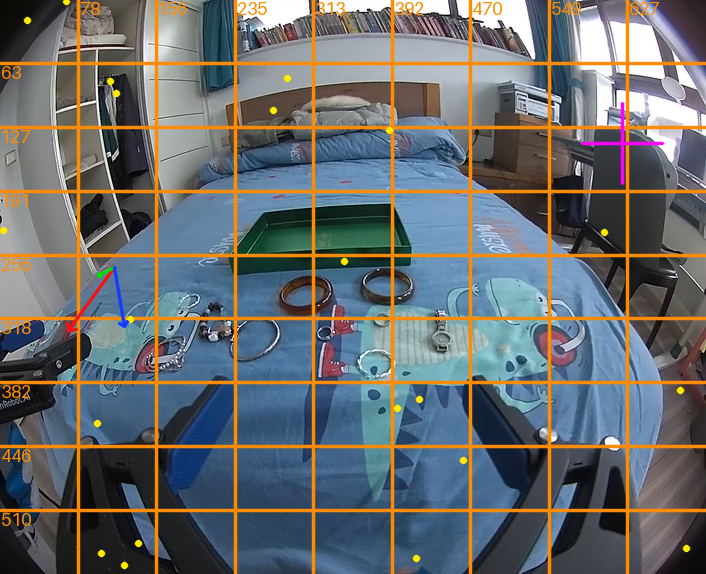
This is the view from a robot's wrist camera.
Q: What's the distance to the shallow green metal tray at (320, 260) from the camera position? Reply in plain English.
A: The camera depth at the shallow green metal tray at (320, 260) is 42 centimeters.
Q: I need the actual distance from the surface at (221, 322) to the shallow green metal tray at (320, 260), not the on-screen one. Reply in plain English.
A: The distance separating the surface at (221, 322) and the shallow green metal tray at (320, 260) is roughly 18 centimeters.
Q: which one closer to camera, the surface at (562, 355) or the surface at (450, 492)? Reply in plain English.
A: The surface at (562, 355) and the surface at (450, 492) differ in depth, and the closer of them is the surface at (450, 492).
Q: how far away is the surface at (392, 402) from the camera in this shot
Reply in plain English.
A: In this image, the depth of the surface at (392, 402) is roughly 24 centimeters.
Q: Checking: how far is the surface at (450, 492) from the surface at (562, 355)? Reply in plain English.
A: As the crow flies, the surface at (450, 492) to the surface at (562, 355) is 21 centimeters.
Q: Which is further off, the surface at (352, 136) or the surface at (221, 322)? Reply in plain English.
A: Measured from the camera, the farther of the surface at (352, 136) and the surface at (221, 322) is the surface at (352, 136).
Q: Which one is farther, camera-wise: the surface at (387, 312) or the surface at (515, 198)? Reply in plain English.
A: Of the surface at (387, 312) and the surface at (515, 198), the one sitting further away is the surface at (515, 198).
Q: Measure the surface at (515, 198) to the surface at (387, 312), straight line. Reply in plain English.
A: In the real scene, the surface at (515, 198) and the surface at (387, 312) are separated by 173 centimeters, point to point.
